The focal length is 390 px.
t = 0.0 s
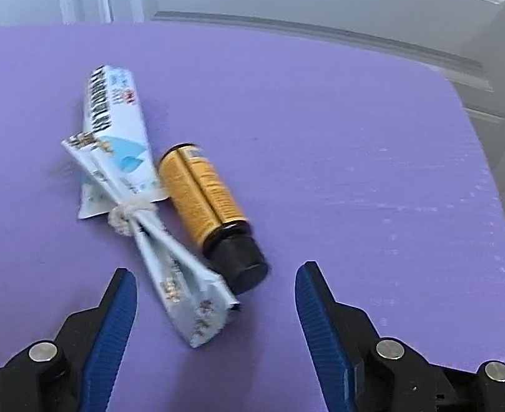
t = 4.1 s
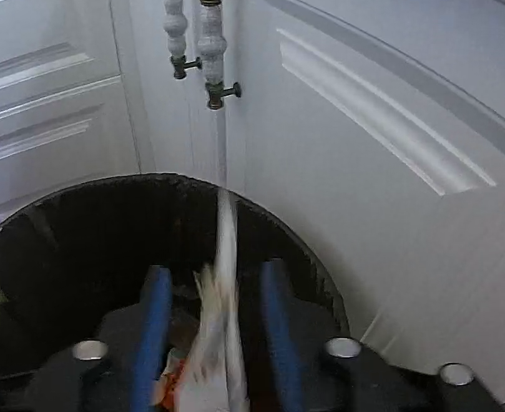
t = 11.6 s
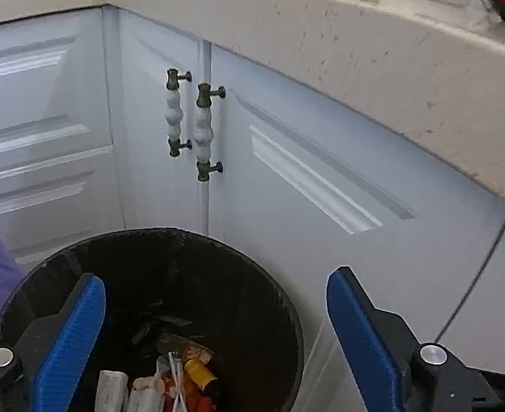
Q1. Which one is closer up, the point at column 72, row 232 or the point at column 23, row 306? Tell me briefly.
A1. the point at column 23, row 306

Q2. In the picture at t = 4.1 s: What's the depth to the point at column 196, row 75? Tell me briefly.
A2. Roughly 39.3 centimetres from the viewpoint.

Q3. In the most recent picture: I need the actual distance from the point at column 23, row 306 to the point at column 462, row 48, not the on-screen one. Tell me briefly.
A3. It comes to 38.4 centimetres.

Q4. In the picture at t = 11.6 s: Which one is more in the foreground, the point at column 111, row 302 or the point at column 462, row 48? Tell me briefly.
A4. The point at column 462, row 48, by the look of it.

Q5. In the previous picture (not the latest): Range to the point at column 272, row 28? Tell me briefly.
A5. About 24.2 centimetres from the camera.

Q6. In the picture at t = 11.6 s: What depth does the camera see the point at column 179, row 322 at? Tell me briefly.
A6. Around 44.6 centimetres.

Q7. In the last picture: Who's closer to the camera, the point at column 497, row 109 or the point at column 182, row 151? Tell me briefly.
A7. Looks like the point at column 497, row 109.

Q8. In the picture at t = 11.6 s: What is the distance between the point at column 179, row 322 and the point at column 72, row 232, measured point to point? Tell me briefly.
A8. roughly 56.7 centimetres

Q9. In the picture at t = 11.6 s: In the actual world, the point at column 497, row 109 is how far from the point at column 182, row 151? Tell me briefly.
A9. It's about 45.0 centimetres.

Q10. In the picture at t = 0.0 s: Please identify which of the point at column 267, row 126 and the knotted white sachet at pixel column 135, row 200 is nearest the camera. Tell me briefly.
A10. The knotted white sachet at pixel column 135, row 200, I think.

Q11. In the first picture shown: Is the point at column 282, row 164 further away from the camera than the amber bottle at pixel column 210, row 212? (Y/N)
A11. Y

